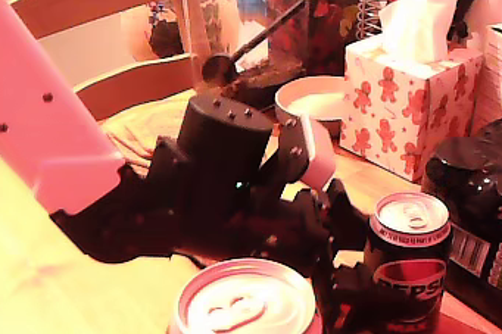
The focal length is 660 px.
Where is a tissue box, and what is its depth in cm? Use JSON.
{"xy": [407, 106], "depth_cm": 69.5}
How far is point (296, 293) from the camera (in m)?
0.26
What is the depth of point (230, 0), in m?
0.88
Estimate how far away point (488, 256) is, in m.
0.54
